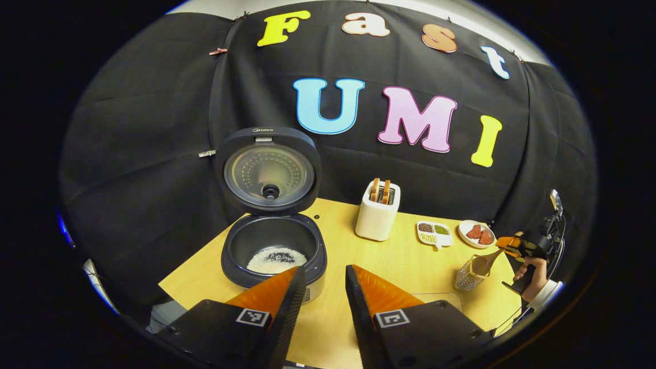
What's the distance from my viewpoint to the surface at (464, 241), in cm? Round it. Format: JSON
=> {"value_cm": 56}
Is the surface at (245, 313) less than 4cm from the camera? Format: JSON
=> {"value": false}
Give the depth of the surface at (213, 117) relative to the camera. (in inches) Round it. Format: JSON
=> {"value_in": 33}
